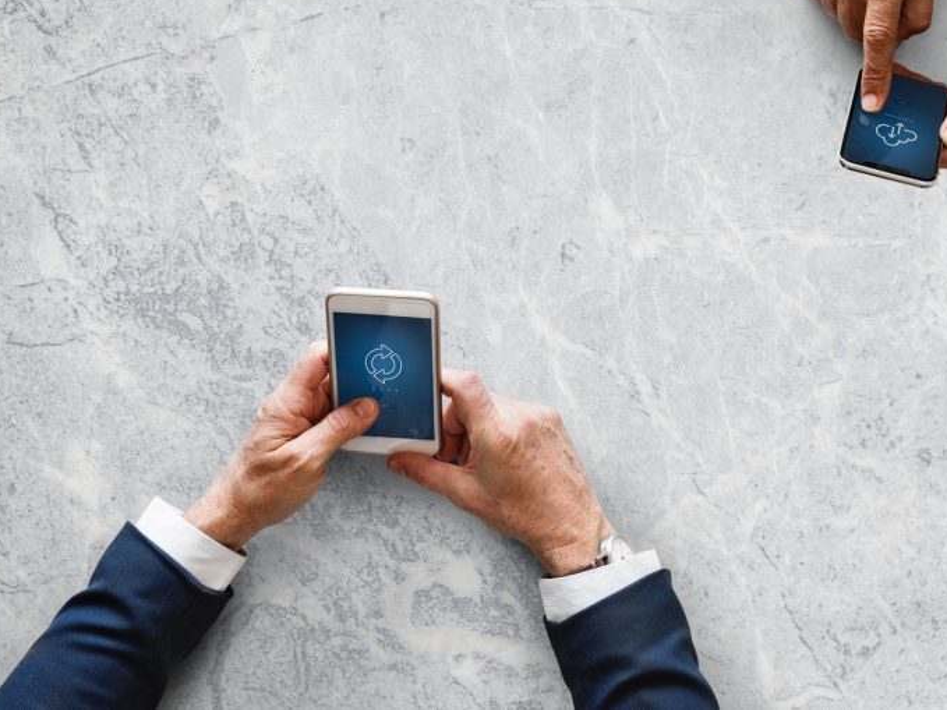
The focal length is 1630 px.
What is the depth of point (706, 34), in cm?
127.4
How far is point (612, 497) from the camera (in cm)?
127.4
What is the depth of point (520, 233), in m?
1.267
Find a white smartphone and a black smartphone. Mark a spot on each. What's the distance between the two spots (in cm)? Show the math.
White smartphone: pixel (388, 366), depth ~ 118.8 cm
Black smartphone: pixel (897, 133), depth ~ 119.5 cm
Difference in the image plane ~ 40.9 cm
Depth difference = 119.5 - 118.8 = 0.7 cm
Total distance = sqrt(difference in the image plane**2 + depth difference**2) = sqrt(40.9**2 + 0.7**2) = 40.9 cm
